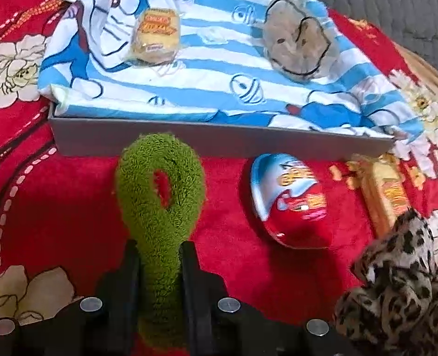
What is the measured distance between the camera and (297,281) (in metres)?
0.177

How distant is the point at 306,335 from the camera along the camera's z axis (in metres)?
0.069

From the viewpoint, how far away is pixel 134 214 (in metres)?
0.112

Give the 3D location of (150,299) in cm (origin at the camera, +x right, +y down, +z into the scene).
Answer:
(-2.4, 4.6, 10.0)

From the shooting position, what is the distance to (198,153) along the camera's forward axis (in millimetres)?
201

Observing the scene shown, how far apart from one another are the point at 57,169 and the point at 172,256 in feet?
0.345

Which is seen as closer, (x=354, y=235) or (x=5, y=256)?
(x=5, y=256)

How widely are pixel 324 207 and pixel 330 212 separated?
0.135ft

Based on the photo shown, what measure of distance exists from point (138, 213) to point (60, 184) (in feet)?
0.260

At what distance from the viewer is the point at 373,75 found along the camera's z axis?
273 millimetres

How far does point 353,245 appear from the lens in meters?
0.206

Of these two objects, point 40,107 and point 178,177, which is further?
point 40,107

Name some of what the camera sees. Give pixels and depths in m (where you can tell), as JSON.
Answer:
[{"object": "blue striped Doraemon cloth", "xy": [205, 74], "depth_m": 0.251}, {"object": "red-and-blue egg toy", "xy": [291, 200], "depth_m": 0.172}, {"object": "green fuzzy hair tie", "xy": [161, 181]}, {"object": "yellow snack pack", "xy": [156, 35], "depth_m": 0.224}, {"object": "grey box", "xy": [214, 137], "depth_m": 0.190}, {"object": "brown scrunchie", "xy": [298, 38], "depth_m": 0.283}]

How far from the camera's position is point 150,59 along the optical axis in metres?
0.226

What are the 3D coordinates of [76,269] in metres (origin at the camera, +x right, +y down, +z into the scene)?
(-0.076, 0.051, 0.137)

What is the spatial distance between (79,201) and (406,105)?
309 millimetres

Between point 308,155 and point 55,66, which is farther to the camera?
point 308,155

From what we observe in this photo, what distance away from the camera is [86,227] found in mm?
152
